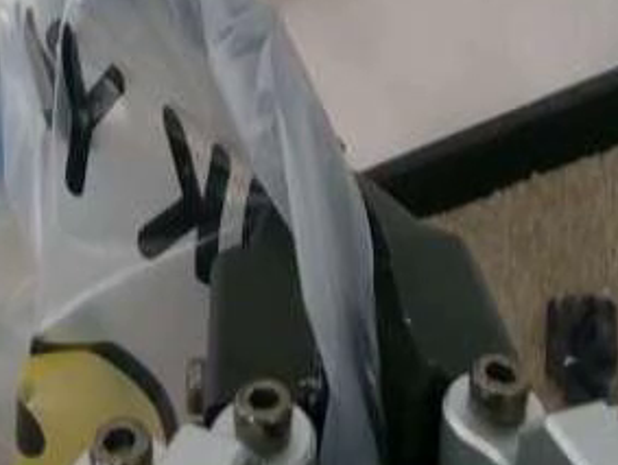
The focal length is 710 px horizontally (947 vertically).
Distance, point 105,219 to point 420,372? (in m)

0.077

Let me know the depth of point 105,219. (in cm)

14.5

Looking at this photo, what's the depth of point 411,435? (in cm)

9.8

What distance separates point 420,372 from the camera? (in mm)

96

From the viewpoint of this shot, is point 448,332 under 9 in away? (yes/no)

Yes.

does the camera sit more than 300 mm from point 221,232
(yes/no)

No.

